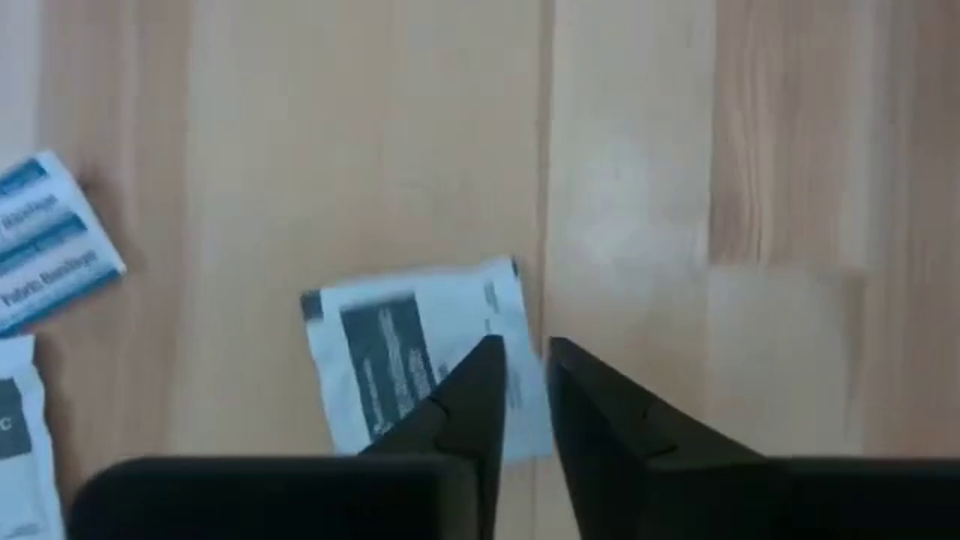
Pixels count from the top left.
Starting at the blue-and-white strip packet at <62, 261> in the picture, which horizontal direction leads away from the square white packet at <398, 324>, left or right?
Left
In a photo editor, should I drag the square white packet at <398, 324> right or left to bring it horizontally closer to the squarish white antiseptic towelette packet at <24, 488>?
Left
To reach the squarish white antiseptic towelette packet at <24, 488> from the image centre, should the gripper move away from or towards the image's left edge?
Towards
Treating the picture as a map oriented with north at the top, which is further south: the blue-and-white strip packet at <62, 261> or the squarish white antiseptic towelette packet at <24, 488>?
The squarish white antiseptic towelette packet
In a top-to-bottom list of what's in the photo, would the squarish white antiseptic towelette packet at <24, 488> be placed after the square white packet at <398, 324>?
Yes
